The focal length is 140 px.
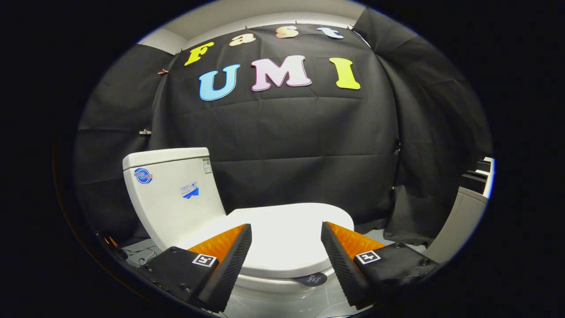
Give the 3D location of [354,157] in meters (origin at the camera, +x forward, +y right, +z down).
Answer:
(0.747, 0.379, -0.045)

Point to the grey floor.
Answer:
[282,304]

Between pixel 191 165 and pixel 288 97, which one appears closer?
pixel 191 165

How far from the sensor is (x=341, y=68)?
2.248ft

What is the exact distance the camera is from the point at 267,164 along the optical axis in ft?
2.552

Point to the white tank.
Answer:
(170, 194)

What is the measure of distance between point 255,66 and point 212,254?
104.4cm

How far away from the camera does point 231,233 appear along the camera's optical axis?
122mm

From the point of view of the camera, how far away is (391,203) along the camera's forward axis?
756 millimetres

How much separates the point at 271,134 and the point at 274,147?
0.261ft

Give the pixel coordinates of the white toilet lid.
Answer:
(282, 234)

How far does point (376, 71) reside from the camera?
660mm

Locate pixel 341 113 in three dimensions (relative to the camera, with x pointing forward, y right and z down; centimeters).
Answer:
(72.5, 30.9, -33.2)

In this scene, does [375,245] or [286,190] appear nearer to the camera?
[375,245]

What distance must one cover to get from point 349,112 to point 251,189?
75.5 cm

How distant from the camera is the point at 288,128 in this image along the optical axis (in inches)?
29.64

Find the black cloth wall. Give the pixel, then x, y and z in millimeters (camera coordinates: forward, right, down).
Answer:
(300, 145), at (759, 74, -118)

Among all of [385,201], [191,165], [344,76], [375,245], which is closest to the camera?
[375,245]

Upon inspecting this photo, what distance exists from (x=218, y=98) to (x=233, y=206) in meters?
0.785

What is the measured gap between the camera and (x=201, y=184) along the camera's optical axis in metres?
0.410

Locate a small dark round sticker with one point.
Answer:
[311, 278]

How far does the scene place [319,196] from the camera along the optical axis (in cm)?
78.0
